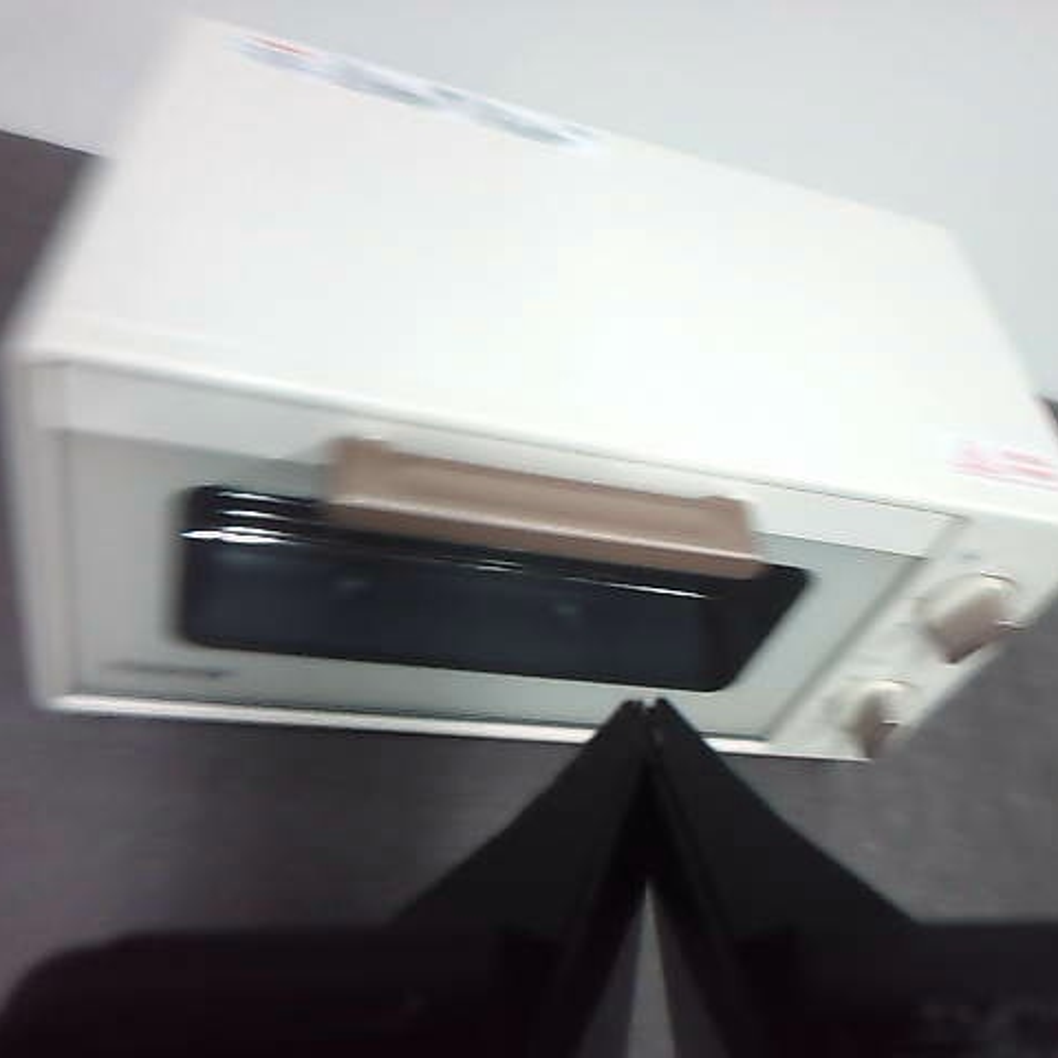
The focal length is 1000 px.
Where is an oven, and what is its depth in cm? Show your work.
Location: (521, 397)
Edge pixels: (3, 359), (1057, 427)
Span in the image = sqrt((1057 - 3)^2 + (427 - 359)^2) = 1056 px
Real span ≈ 36.7 cm
Distance from the camera = focal length * real span / span in the image = 1000 * 36.7 / 1056 = 34.8 cm
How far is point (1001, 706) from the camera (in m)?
0.599
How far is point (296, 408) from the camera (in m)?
0.290
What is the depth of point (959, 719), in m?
0.581
